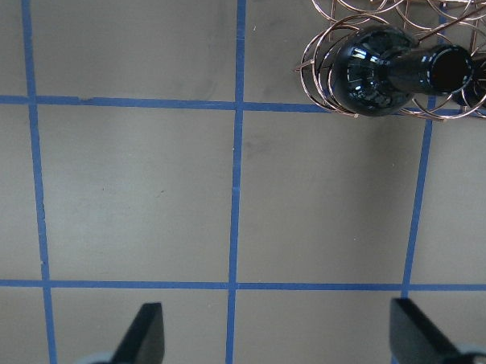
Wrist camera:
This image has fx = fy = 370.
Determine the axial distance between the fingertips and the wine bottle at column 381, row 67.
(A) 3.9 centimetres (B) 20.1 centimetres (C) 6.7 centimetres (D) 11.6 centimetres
D
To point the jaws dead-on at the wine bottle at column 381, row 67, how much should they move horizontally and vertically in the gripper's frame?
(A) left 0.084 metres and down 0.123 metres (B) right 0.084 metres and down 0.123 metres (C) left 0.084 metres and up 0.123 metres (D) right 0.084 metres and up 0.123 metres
D
